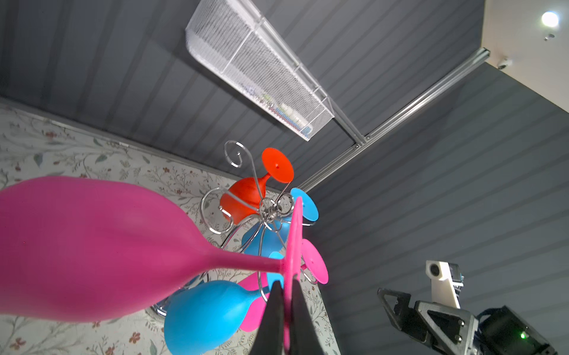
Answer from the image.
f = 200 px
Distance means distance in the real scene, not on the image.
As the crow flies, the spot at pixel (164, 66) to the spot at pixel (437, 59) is 859 millimeters.
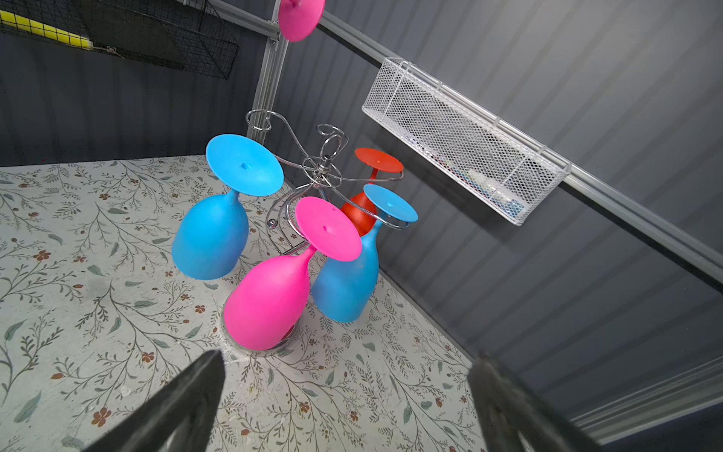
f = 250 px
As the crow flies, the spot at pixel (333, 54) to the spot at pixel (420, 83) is 346 millimeters.
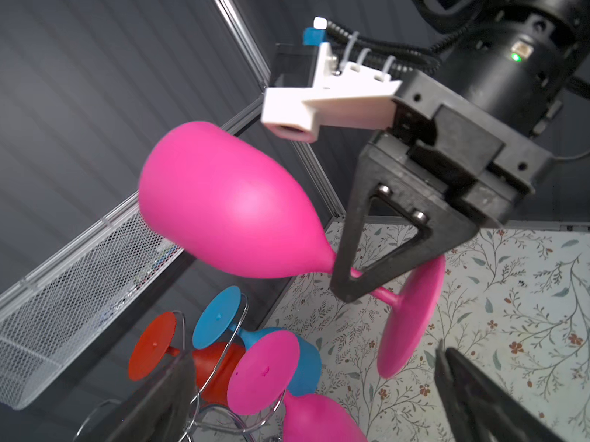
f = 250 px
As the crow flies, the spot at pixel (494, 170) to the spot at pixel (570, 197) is 622 millimeters.
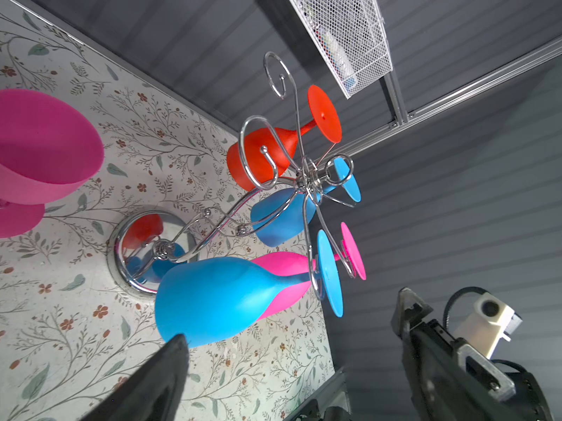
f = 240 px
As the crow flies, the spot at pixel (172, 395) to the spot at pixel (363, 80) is 567 millimeters.
